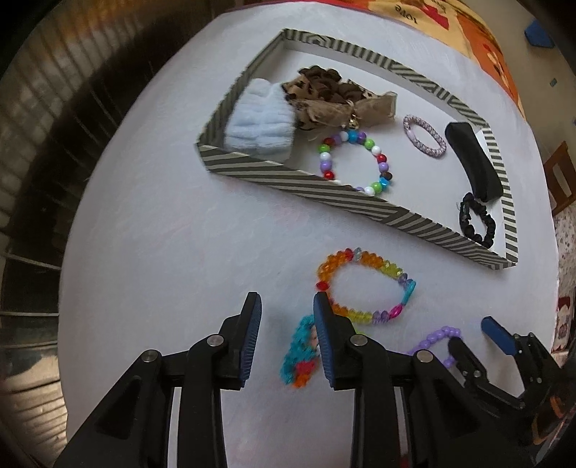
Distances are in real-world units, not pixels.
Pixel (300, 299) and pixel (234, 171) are 0.104 metres apart.
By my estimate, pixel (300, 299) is 0.150 metres from the camera.
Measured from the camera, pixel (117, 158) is 0.158 metres away.
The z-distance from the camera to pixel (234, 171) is 0.153 metres.
